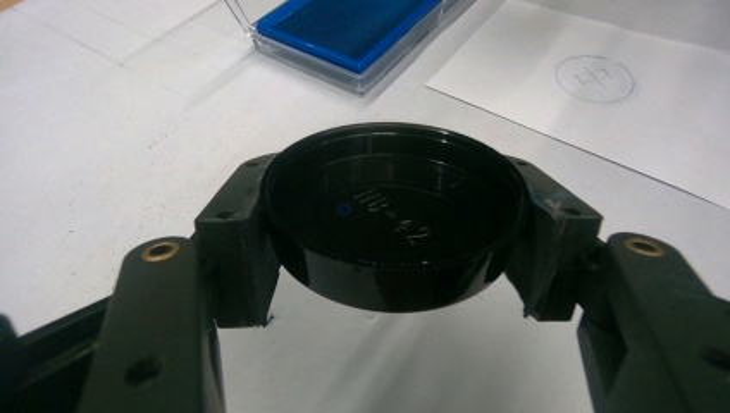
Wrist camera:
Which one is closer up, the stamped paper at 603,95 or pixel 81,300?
Closer: pixel 81,300
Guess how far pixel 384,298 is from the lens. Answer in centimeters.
I'd estimate 7.2 cm.
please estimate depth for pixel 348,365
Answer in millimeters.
It's roughly 132 mm from the lens.
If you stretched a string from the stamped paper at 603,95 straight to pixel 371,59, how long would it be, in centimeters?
12.4 cm or so.
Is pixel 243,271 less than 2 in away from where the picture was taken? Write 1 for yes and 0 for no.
0
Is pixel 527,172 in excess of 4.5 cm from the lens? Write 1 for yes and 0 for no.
1
